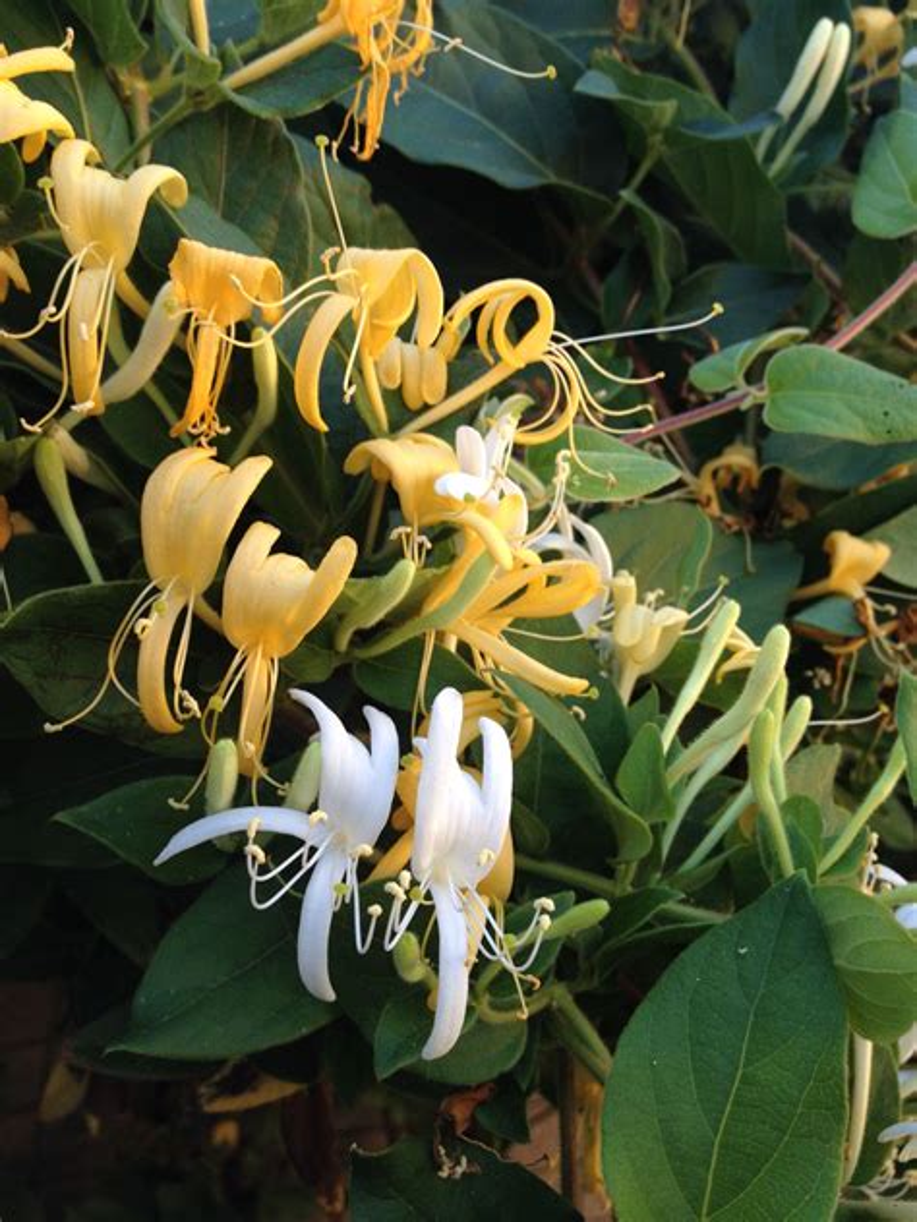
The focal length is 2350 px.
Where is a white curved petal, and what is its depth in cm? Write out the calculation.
Pixel: (438, 782)
Endpoints: (422, 876), (451, 689)
Apparent span = sqrt((451 - 422)**2 + (876 - 689)**2) = 189 px
Physical span ~ 2.1 cm
Depth = focal length * physical span / apparent span = 2350 * 2.1 / 189 = 26.1 cm
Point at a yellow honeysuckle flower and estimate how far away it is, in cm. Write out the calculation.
Pixel: (177, 575)
Endpoints: (144, 716), (209, 453)
Apparent span = sqrt((209 - 144)**2 + (716 - 453)**2) = 271 px
Physical span ~ 3.1 cm
Depth = focal length * physical span / apparent span = 2350 * 3.1 / 271 = 26.9 cm
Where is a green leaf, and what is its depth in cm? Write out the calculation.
Pixel: (225, 981)
Endpoints: (142, 1052), (296, 915)
Apparent span = sqrt((296 - 142)**2 + (1052 - 915)**2) = 206 px
Physical span ~ 2.5 cm
Depth = focal length * physical span / apparent span = 2350 * 2.5 / 206 = 28.5 cm
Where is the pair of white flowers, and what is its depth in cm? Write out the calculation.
Pixel: (358, 828)
Endpoints: (293, 693), (513, 967)
Apparent span = sqrt((513 - 293)**2 + (967 - 693)**2) = 351 px
Physical span ~ 4.0 cm
Depth = focal length * physical span / apparent span = 2350 * 4.0 / 351 = 26.8 cm
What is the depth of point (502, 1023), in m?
0.30
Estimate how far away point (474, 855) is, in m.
0.27
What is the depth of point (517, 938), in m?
0.28
